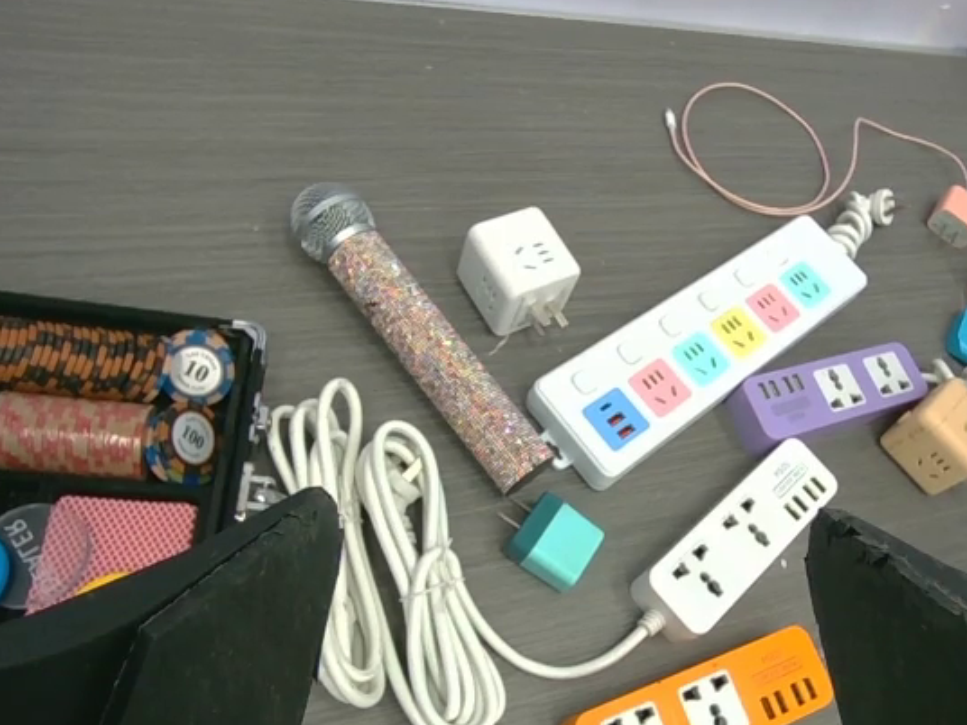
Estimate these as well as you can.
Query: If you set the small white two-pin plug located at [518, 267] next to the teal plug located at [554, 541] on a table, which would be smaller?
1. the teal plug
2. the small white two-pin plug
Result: 1.
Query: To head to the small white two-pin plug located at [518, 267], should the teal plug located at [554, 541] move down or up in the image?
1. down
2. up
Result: 2.
